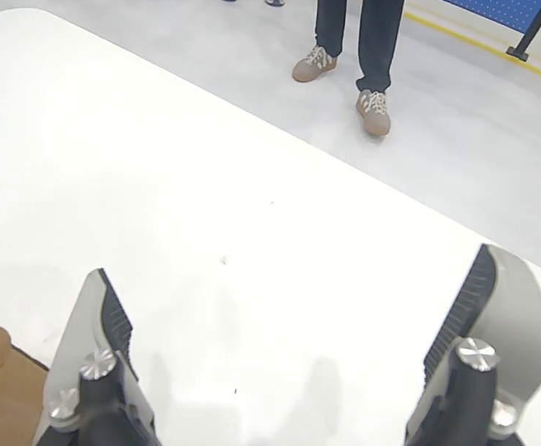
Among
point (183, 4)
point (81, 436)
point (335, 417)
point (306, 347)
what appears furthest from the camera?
point (183, 4)

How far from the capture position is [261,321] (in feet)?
0.86

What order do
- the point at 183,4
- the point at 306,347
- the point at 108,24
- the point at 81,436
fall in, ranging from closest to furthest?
the point at 81,436 < the point at 306,347 < the point at 108,24 < the point at 183,4

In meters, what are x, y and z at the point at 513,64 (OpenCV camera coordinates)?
(1.577, -1.030, 2.258)

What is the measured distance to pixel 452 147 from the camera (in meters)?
1.60

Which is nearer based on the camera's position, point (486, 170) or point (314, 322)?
point (314, 322)

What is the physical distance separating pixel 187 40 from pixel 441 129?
1388 millimetres

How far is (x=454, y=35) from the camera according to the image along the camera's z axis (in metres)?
2.41

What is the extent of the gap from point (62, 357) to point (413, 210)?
13.70 inches

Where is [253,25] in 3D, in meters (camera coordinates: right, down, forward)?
(-0.093, -1.182, 2.123)

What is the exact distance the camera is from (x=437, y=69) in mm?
2054

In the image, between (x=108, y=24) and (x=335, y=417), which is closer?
(x=335, y=417)

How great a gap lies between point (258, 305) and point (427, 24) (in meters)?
2.84

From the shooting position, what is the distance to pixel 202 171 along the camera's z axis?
1.169 feet

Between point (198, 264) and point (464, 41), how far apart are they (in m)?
2.78

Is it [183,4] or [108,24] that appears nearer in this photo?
[108,24]

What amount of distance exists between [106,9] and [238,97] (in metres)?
1.11

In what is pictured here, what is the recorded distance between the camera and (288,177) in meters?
0.37

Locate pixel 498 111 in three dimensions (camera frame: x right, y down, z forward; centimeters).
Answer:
(120.7, -59.1, 184.4)

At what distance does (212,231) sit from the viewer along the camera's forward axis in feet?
1.02

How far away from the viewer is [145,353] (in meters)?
0.24

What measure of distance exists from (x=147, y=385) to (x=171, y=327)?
0.144ft

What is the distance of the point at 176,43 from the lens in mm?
1880
